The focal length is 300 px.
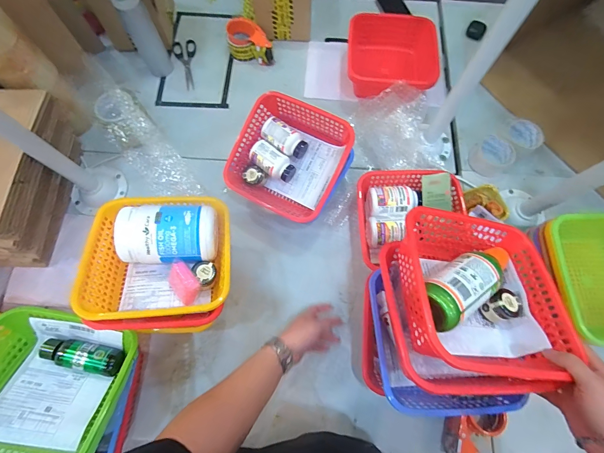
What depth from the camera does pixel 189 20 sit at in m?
0.90

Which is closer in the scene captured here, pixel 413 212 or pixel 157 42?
pixel 413 212

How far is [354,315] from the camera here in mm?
634

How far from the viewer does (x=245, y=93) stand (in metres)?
0.84

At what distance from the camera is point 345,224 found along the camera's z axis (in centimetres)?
70.4

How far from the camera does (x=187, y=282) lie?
0.50 meters

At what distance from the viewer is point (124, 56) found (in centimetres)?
91.2

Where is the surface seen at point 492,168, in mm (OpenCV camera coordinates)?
(467, -143, 743)

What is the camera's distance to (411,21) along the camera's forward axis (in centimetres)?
80.5

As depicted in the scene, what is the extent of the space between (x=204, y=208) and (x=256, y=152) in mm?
189

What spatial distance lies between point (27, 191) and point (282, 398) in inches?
24.28

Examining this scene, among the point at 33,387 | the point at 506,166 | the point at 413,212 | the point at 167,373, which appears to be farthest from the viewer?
the point at 506,166

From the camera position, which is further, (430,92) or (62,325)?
(430,92)

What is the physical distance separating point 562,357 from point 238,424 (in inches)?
16.50

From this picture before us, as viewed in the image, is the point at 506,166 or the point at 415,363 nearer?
the point at 415,363

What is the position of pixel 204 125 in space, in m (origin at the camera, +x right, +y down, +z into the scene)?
(-0.262, -0.271, 0.810)

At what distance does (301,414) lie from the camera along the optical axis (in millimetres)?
589

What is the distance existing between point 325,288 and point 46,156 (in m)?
0.61

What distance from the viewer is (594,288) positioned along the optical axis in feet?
2.00

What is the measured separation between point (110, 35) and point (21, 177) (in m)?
0.56

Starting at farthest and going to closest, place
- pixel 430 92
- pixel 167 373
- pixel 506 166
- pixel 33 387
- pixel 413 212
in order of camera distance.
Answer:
pixel 430 92, pixel 506 166, pixel 167 373, pixel 33 387, pixel 413 212

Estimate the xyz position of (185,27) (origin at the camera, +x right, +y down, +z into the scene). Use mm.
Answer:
(-344, -588, 896)

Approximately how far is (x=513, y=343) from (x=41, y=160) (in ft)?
2.85
